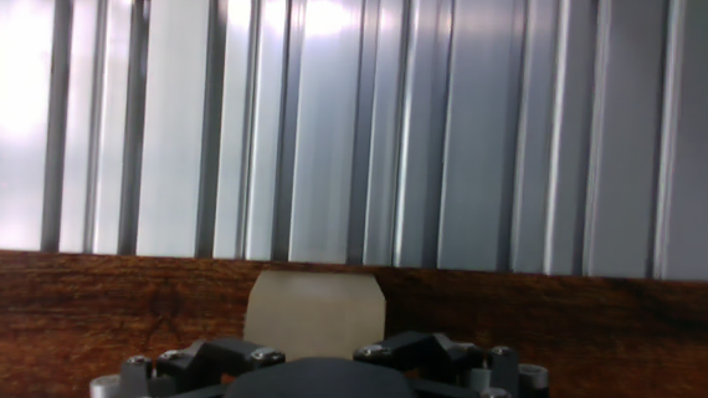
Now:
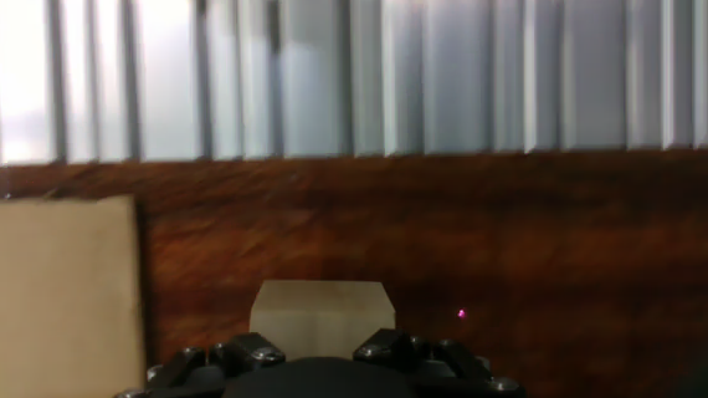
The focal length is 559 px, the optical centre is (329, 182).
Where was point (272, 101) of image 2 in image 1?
[126, 195]
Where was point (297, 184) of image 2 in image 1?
[143, 287]
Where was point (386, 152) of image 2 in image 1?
[248, 255]
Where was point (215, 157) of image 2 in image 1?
[60, 249]
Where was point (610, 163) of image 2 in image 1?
[484, 292]
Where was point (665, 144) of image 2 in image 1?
[546, 276]
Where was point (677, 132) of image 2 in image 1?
[561, 264]
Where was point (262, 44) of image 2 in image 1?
[121, 133]
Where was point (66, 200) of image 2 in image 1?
out of view
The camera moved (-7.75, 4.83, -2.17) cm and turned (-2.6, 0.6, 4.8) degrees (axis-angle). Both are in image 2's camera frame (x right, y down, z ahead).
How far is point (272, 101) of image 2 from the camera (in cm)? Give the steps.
In image 1: (126, 195)
Lens distortion: small
With the camera's turn undone = (126, 195) rotated by (2.6, -0.6, -4.8) degrees = (120, 187)
Shift in x = 120 - 272 = -152 px
Pixels from centre = 120 - 329 = -209 px
Depth = (focal length * move right - pixels from centre * move ahead) / shift = (559 * (-7.75) - (-209) * (-2.17)) / (-152) = (-4332.25 - 453.53) / (-152) = -4785.78 / (-152) = 31.5 cm
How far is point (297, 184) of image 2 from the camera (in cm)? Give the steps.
In image 1: (143, 287)
Lens distortion: small
With the camera's turn undone = (143, 287) rotated by (2.6, -0.6, -4.8) degrees = (146, 277)
Shift in x = 146 - 297 = -151 px
Pixels from centre = 146 - 329 = -183 px
Depth = (focal length * move right - pixels from centre * move ahead) / shift = (559 * (-7.75) - (-183) * (-2.17)) / (-151) = (-4332.25 - 397.11) / (-151) = -4729.36 / (-151) = 31.3 cm
